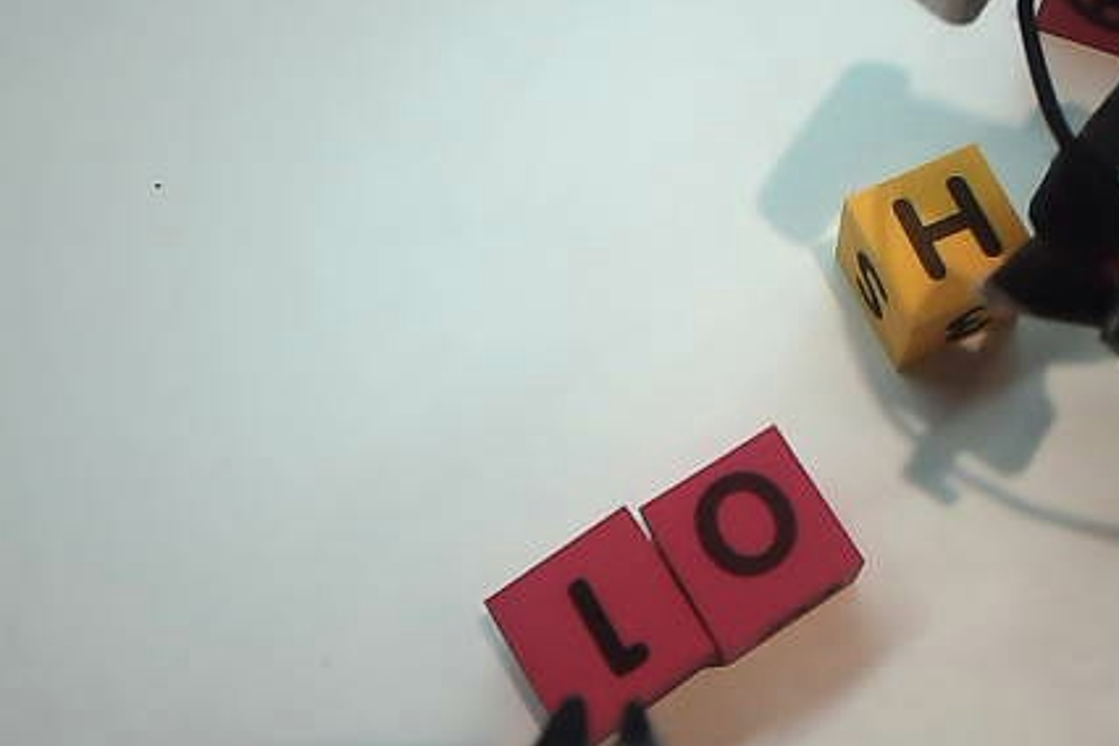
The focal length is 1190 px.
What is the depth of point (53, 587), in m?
0.424
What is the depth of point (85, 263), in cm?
47.1
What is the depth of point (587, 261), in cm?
46.0
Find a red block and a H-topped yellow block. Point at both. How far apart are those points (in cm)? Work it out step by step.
Red block: pixel (755, 545), depth ≈ 36.5 cm
H-topped yellow block: pixel (923, 235), depth ≈ 39.6 cm
Gap across the image ≈ 11.2 cm
Depth gap = 39.6 - 36.5 = 3.1 cm
Distance = √(gap across the image² + depth gap²) = √(11.2² + 3.1²) = 11.6 cm
